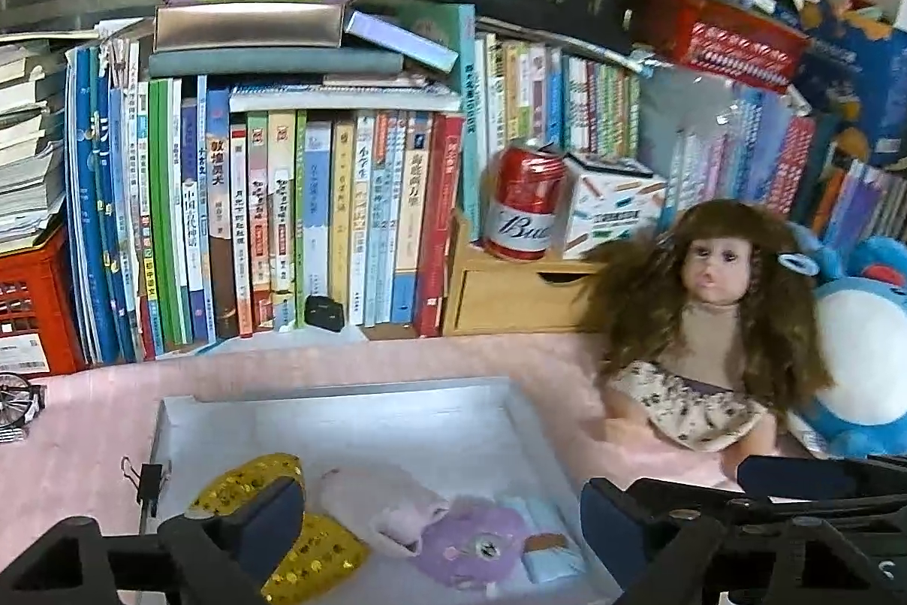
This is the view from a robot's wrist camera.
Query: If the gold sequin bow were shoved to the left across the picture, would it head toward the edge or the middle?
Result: The edge.
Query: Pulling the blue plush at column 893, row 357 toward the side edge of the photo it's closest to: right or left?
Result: Right.
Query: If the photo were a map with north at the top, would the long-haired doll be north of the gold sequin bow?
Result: Yes.
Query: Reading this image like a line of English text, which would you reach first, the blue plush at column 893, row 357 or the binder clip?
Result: The binder clip.
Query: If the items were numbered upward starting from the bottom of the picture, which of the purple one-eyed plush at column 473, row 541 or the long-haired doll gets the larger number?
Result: The long-haired doll.
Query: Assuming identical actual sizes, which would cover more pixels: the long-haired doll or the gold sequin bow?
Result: The gold sequin bow.
